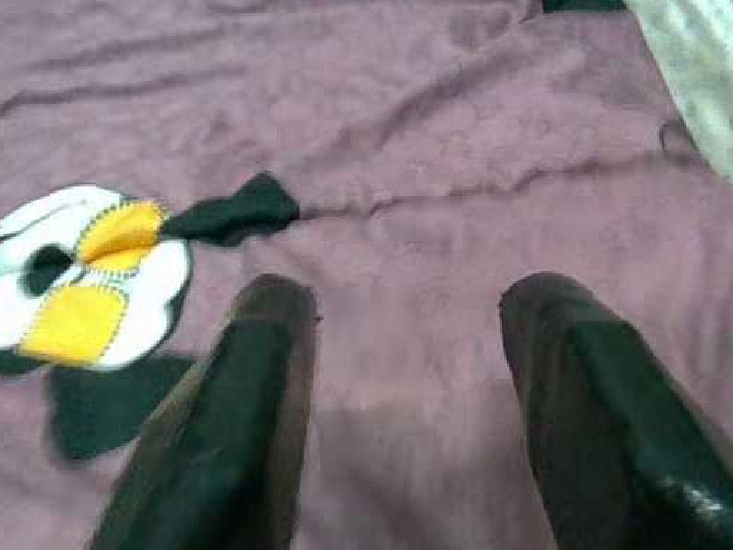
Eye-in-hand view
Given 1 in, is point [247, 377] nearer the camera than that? no
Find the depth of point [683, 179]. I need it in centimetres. Looks like 20.4 cm.
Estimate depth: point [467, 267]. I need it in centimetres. 19.8 cm or so.
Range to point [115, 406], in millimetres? Somewhere near 181 mm.
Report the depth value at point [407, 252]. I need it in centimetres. Looks like 20.8 cm.
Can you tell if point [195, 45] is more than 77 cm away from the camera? no
